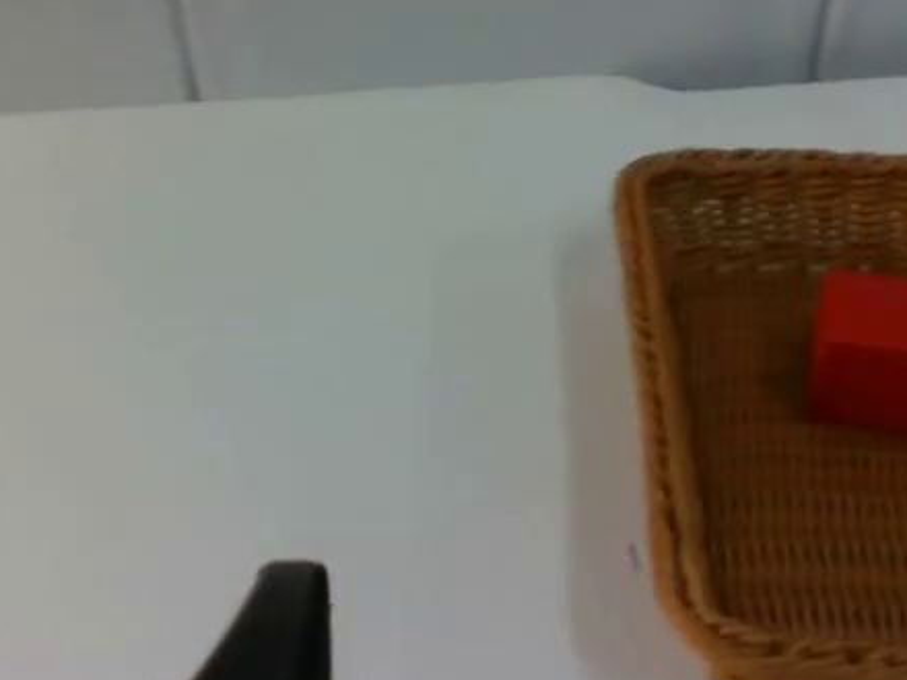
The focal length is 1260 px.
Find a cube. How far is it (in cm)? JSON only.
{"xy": [881, 338], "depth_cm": 51.8}
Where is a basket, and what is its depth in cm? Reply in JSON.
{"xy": [835, 563], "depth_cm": 50.2}
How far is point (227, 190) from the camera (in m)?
0.732
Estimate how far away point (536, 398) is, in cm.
59.4
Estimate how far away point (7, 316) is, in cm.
65.7
